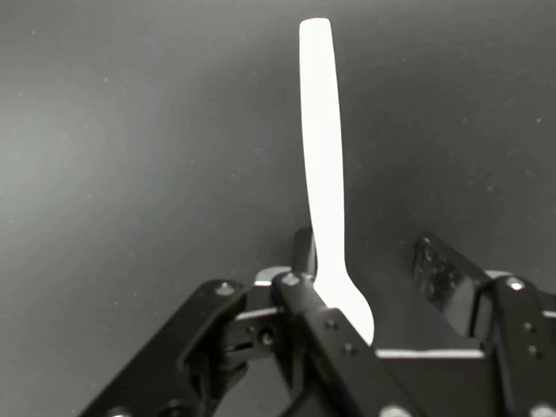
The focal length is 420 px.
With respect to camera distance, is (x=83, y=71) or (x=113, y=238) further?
(x=113, y=238)

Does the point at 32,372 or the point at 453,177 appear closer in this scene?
the point at 453,177

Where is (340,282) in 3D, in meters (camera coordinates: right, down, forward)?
(0.026, 0.030, 0.172)

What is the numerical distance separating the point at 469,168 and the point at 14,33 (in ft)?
0.546

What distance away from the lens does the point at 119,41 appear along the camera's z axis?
147 millimetres

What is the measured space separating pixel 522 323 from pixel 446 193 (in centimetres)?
7.0

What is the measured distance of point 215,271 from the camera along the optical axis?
177mm

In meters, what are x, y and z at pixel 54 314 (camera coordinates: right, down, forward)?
(-0.098, 0.046, 0.190)

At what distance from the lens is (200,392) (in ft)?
0.320

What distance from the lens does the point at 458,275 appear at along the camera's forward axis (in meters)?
0.136

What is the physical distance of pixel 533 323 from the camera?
9.7cm

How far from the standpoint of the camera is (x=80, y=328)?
0.192m

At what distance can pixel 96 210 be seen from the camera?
0.560 ft

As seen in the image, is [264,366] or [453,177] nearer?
[453,177]

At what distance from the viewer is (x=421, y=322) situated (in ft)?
0.590

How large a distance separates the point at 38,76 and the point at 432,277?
0.528 ft

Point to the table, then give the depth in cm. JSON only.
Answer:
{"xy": [95, 174], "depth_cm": 16.5}

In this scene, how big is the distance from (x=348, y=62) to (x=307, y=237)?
0.210 feet

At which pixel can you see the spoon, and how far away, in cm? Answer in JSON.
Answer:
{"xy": [324, 145], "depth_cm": 15.5}
